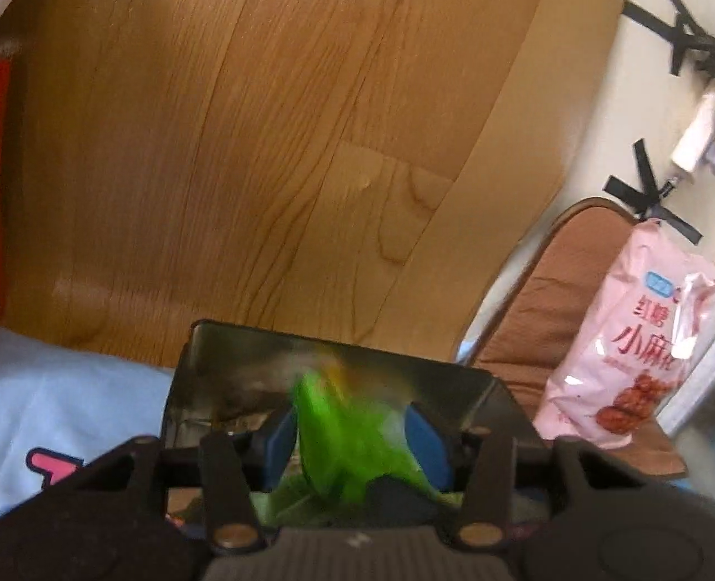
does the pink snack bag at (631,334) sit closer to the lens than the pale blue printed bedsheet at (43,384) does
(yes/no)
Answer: No
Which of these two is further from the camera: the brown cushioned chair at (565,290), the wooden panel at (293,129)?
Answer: The brown cushioned chair
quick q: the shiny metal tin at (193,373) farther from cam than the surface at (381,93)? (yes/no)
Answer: No
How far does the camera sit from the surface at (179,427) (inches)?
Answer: 5.9in
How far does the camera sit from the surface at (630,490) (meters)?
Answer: 0.060m
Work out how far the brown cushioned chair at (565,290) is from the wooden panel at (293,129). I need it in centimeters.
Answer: 28.5cm
